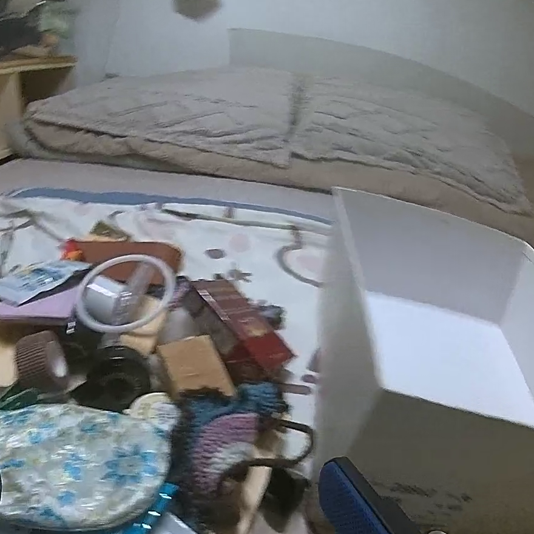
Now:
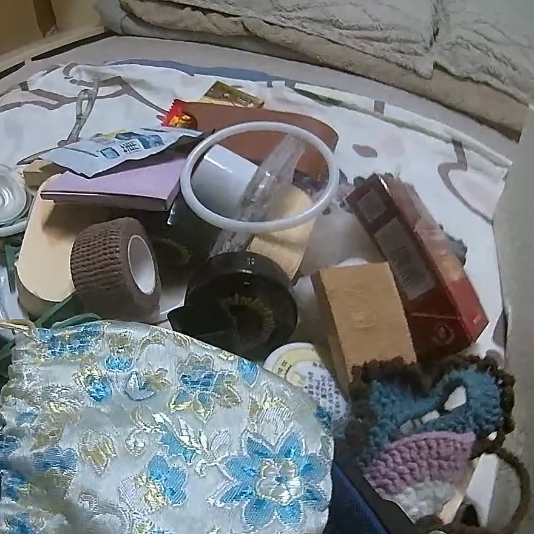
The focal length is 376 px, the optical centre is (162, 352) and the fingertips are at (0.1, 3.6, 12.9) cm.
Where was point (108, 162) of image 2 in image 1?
[29, 294]
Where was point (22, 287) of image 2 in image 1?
out of view
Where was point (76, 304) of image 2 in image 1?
[19, 386]
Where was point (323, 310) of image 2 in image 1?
[164, 370]
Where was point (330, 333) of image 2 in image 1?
[170, 381]
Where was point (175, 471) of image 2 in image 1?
[76, 468]
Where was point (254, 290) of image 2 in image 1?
[124, 368]
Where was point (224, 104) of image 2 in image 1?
[104, 240]
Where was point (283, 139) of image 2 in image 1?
[139, 266]
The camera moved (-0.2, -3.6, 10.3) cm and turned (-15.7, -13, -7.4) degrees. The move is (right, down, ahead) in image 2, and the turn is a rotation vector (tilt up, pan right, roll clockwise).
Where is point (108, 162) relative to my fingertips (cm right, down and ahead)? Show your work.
In image 1: (29, 294)
Lens distortion: too large to triangulate
Depth by eye ≈ 18.5 cm
Right of the camera ≈ -2.9 cm
Down from the camera ≈ -10.4 cm
From the fingertips = (right, down, depth) - fingertips = (-2.9, -10.4, 18.5) - (0.1, 3.6, 12.9) = (-3.0, -14.0, 5.6) cm
Would the fingertips close on that exact spot? no
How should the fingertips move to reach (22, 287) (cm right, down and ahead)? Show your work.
In image 1: out of view, so can't triangulate
Depth by eye ≈ 16.8 cm
Right of the camera ≈ -6.7 cm
Down from the camera ≈ -3.1 cm
From the fingertips = (right, down, depth) - fingertips = (-6.7, -3.1, 16.8) - (0.1, 3.6, 12.9) = (-6.8, -6.7, 3.9) cm
Would the fingertips close on that exact spot? no
